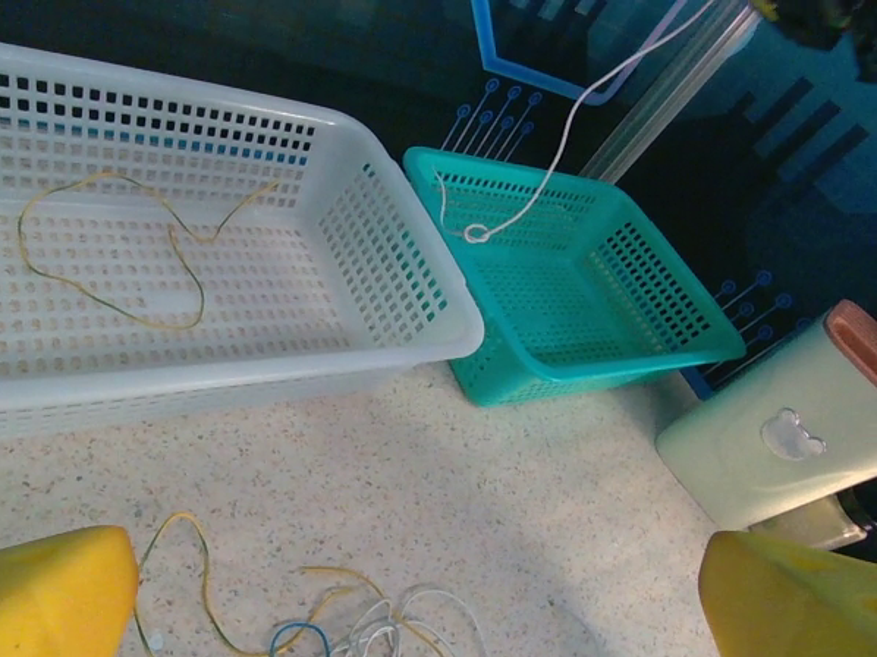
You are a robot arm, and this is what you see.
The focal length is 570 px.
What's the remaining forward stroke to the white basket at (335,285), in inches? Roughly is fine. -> Approx. 16 in.
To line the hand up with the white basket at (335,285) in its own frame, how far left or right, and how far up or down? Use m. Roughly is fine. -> The gripper should go 0.07 m left and 0.11 m down.
